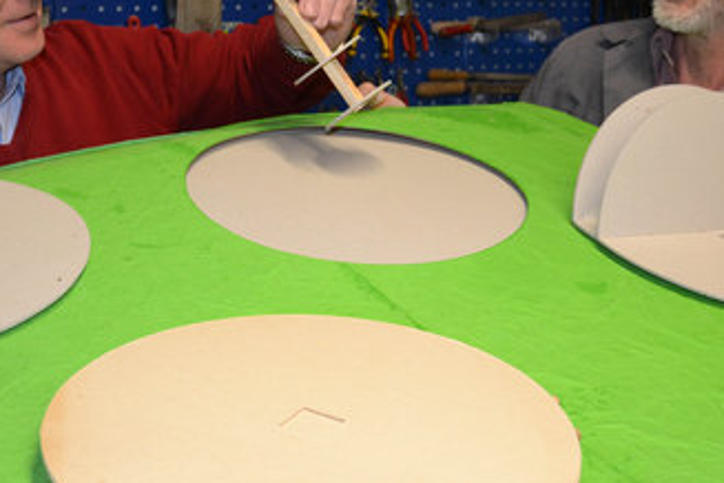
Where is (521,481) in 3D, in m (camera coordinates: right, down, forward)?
(0.11, 0.17, 0.67)

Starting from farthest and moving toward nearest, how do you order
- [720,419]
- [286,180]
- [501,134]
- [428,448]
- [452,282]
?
[501,134] → [286,180] → [452,282] → [720,419] → [428,448]

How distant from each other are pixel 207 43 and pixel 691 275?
0.99m

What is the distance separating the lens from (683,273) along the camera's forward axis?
3.44ft

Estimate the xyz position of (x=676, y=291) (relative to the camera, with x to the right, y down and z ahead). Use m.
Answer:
(0.34, 0.05, 1.03)

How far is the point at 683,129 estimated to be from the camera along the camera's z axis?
45.1 inches

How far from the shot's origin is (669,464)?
76 cm

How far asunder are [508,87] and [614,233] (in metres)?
2.13

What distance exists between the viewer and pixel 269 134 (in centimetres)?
130

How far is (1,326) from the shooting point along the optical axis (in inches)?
32.5

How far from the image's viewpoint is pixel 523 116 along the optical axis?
1.49 metres

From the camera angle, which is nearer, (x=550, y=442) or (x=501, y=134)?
(x=550, y=442)

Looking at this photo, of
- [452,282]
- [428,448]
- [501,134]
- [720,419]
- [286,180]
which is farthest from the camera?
[501,134]

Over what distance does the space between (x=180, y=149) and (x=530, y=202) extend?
1.50 ft

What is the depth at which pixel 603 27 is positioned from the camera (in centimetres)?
233

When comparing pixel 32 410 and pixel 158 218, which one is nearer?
pixel 32 410

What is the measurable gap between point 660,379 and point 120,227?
0.57m

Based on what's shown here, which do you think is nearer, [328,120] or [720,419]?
[720,419]

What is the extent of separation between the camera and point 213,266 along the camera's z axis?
37.7 inches

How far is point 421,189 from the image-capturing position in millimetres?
1186

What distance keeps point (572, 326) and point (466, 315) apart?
105 millimetres

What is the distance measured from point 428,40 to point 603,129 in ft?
6.25

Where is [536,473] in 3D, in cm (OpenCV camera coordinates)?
(12, 16, 68)
